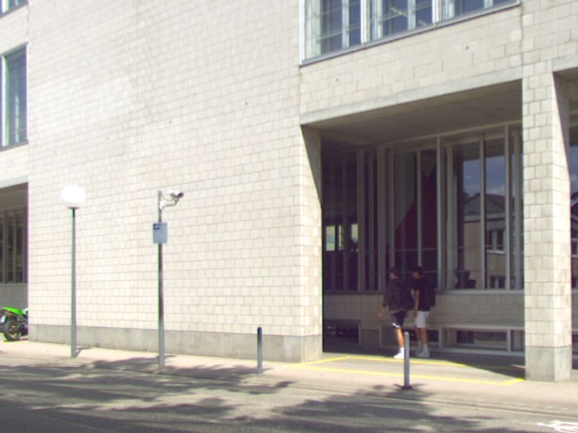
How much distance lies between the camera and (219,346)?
16766mm

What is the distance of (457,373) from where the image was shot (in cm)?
1288

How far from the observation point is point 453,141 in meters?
16.5

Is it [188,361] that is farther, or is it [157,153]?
[157,153]

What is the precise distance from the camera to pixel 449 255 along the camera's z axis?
16249mm

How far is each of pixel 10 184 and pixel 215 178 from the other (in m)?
9.73

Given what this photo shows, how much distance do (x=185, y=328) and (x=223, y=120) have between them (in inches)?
188

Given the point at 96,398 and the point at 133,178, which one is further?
the point at 133,178

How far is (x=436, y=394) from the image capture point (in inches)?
425

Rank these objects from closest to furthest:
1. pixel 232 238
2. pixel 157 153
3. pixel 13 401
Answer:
pixel 13 401 < pixel 232 238 < pixel 157 153

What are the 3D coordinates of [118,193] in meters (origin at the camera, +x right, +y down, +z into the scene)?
(-4.41, -0.57, 19.81)

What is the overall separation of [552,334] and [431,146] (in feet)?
21.0

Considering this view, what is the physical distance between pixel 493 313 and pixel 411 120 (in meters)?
4.11

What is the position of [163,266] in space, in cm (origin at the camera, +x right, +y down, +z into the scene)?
(-304, 121, 1840)

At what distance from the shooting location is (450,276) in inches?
639

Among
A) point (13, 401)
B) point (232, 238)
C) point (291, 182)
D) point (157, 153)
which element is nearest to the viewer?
point (13, 401)

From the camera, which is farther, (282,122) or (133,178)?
(133,178)

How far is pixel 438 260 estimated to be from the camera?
19.2m

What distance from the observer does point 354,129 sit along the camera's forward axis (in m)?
15.7

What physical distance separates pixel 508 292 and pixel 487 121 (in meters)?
3.36

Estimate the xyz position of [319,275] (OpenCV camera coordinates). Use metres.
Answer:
(0.63, 1.20, 15.46)

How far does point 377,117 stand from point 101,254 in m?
9.22

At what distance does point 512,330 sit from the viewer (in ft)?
48.1
